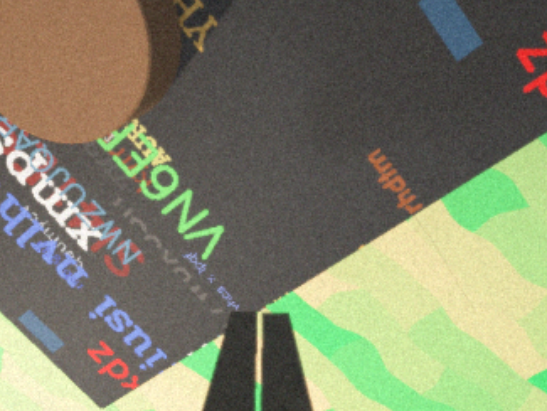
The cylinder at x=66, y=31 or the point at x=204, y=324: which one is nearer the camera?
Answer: The cylinder at x=66, y=31
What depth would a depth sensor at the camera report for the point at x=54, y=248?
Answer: 213 millimeters
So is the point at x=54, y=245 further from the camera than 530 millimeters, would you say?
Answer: No
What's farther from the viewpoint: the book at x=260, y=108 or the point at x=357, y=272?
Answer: The point at x=357, y=272
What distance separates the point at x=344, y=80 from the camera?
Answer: 171 millimeters
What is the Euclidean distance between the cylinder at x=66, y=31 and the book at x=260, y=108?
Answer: 60 millimeters
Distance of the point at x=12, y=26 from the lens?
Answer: 155 millimeters
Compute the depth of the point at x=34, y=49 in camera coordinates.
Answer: 157 millimeters
